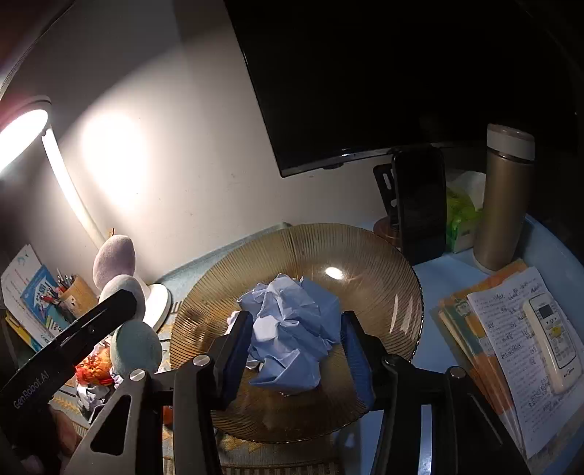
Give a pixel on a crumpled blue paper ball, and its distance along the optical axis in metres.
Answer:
[292, 328], 0.109 metres

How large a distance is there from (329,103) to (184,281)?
40.7cm

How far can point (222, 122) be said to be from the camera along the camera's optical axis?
288 mm

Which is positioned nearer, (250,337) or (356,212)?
(250,337)

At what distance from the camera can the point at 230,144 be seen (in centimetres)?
31.1

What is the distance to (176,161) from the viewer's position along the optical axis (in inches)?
12.25

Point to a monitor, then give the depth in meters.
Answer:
[383, 80], 0.172 meters

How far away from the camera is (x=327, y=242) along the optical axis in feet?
1.02

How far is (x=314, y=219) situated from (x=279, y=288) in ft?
0.98

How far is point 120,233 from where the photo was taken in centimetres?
36.7

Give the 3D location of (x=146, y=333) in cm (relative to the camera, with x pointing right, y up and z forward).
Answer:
(-9.5, -4.9, 11.6)

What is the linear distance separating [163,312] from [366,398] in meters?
0.38

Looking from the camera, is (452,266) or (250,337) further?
(452,266)

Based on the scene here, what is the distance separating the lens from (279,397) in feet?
0.64

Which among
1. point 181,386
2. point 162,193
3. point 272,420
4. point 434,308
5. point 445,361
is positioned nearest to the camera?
point 181,386

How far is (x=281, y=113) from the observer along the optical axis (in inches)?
7.97

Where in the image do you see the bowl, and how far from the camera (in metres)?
[383,292], 0.236 metres

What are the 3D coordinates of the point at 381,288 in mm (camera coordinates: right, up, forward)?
(98, -35, 240)

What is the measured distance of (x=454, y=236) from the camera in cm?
27.9

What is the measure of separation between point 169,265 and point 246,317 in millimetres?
397

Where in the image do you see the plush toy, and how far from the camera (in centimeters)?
[122, 281], 11.9 centimeters
